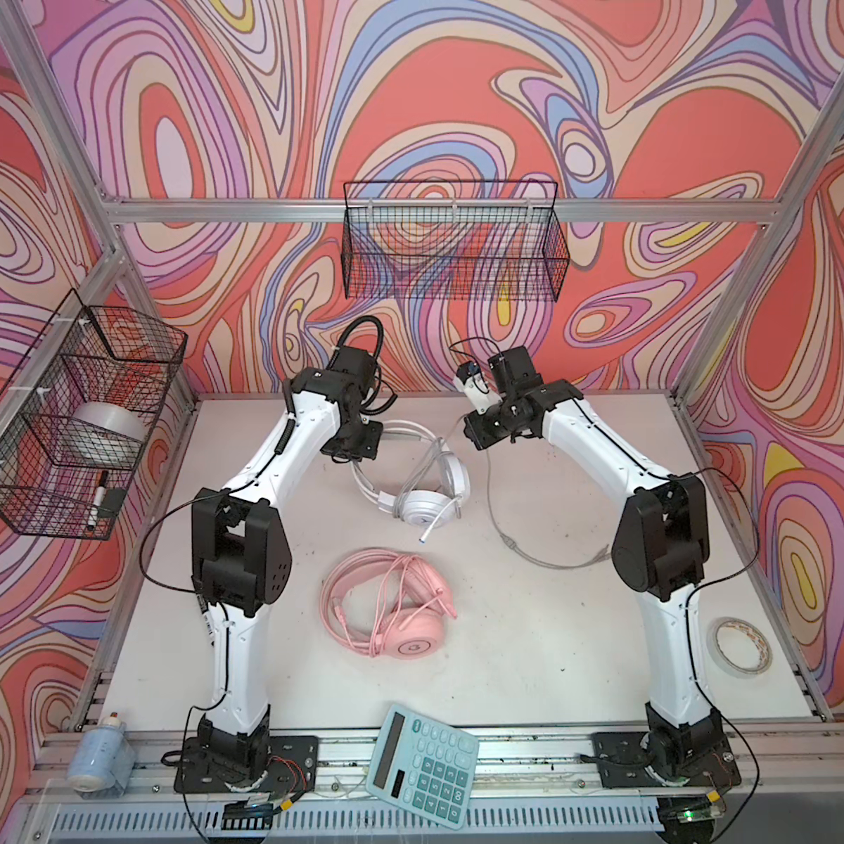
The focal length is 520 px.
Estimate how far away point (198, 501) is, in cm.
53.9
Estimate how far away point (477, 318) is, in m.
1.14
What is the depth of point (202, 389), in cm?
126.7
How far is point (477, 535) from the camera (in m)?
0.98
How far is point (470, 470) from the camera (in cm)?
87.7
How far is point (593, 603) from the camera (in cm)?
90.6
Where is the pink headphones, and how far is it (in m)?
(423, 604), 0.776 m
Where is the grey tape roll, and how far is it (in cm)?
(105, 432), 71.2 cm
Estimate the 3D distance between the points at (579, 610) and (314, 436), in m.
0.58
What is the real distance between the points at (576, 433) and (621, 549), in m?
0.15
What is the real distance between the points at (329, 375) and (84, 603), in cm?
61.1
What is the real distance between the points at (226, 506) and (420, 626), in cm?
37.1
